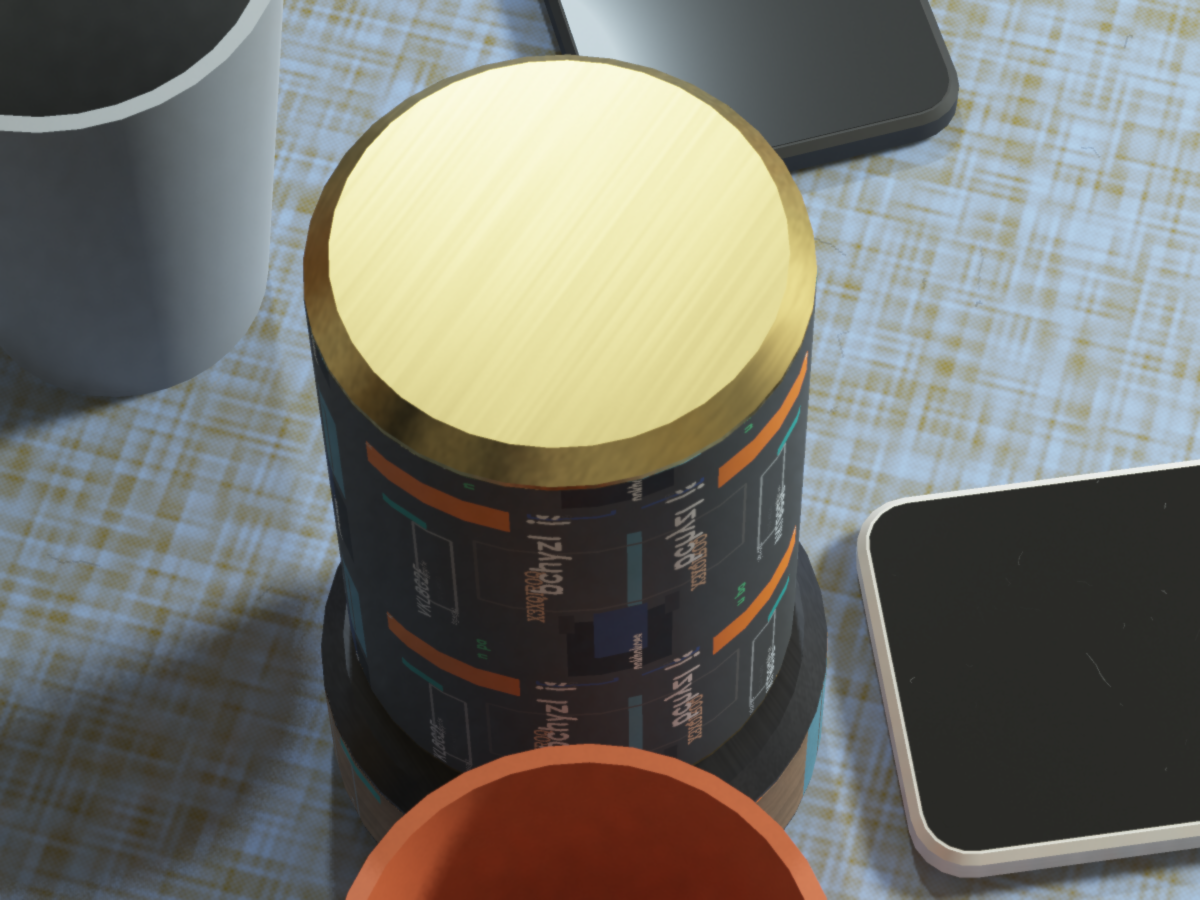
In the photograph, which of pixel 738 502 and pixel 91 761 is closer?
pixel 738 502

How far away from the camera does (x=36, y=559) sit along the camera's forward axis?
699 mm

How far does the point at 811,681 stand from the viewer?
648mm

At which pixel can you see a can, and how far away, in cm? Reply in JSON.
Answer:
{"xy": [564, 408], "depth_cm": 54.4}

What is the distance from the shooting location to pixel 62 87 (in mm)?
720

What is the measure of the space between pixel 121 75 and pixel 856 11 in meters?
0.141

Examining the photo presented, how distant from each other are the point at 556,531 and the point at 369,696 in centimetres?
10.1

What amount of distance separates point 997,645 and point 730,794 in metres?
0.120

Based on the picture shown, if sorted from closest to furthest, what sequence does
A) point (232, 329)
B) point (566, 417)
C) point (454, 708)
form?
point (566, 417)
point (454, 708)
point (232, 329)

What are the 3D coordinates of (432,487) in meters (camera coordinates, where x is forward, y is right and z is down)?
(0.552, -0.024, 0.005)

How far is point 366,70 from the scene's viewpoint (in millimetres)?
752

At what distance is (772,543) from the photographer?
593 mm

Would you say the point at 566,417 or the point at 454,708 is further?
the point at 454,708

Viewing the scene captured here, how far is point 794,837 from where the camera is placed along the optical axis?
67.0 cm

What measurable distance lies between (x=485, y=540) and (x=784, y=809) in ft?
0.390

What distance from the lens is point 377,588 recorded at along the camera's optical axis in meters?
0.597

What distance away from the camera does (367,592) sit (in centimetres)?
60.5

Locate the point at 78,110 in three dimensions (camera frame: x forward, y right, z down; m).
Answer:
(0.726, -0.097, -0.063)
